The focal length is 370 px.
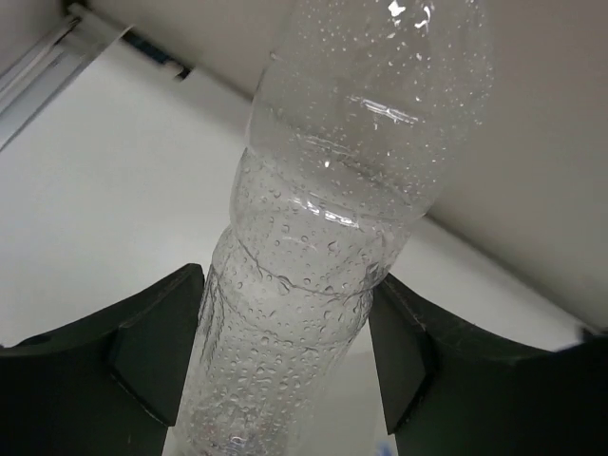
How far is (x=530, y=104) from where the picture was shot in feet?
1.380

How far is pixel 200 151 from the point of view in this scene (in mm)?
552

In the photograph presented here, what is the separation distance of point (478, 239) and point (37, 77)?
0.750 metres

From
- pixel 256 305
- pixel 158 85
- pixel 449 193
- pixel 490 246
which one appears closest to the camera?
pixel 256 305

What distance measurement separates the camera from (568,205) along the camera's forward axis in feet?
1.715

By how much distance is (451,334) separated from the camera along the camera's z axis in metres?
0.079

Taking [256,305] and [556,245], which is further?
[556,245]

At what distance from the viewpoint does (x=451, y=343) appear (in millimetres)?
72

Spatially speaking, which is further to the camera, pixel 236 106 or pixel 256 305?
pixel 236 106

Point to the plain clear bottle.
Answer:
[342,190]

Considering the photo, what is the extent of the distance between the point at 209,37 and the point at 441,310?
0.554 meters

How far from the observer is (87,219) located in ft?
1.549

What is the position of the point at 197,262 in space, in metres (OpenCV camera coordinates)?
(-0.135, 0.042, 0.506)

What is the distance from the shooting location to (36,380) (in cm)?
5.4

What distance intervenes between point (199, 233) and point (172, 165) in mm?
106

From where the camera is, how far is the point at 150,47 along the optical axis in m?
0.571

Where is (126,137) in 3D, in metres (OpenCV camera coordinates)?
(-0.238, -0.132, 0.519)

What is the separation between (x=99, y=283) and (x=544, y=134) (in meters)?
0.572
